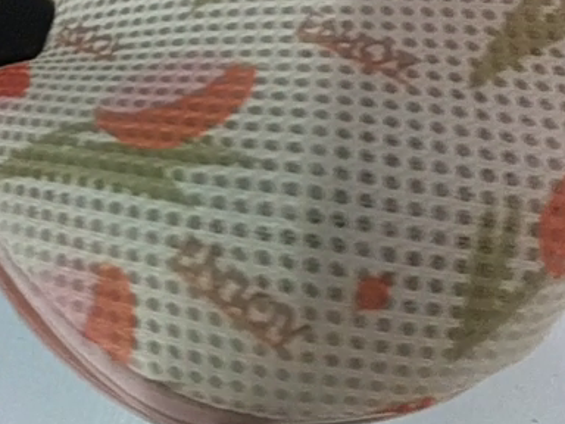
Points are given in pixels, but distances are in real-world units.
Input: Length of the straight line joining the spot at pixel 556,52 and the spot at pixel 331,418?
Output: Roughly 6.5 centimeters.
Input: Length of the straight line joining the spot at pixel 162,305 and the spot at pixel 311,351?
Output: Roughly 2.3 centimeters.
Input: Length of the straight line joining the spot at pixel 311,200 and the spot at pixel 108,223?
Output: Roughly 3.3 centimeters.
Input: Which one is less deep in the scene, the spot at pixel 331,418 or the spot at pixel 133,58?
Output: The spot at pixel 331,418 is nearer the lens.
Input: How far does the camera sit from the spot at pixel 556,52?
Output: Its depth is about 7.0 centimeters.
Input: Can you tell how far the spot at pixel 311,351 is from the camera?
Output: The camera is 6.9 centimeters from the spot at pixel 311,351.
